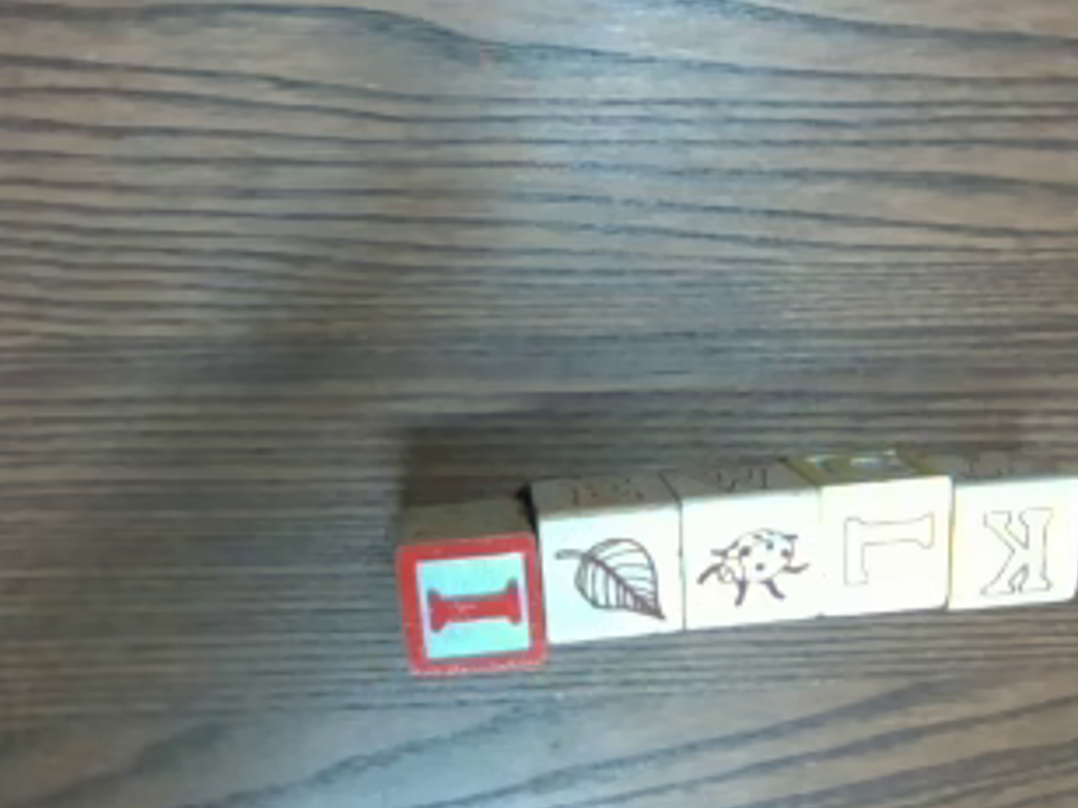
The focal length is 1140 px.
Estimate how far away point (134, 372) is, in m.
0.248
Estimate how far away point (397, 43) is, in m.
0.235
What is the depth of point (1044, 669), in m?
0.297
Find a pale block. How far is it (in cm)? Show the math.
Location: (743, 501)
Edges: (740, 468), (757, 621)
Span in pixels = sqrt((757 - 740)**2 + (621 - 468)**2) = 154 px
Physical span ~ 3.4 cm
Depth = focal length * physical span / span in pixels = 1140 * 3.4 / 154 = 25.2 cm
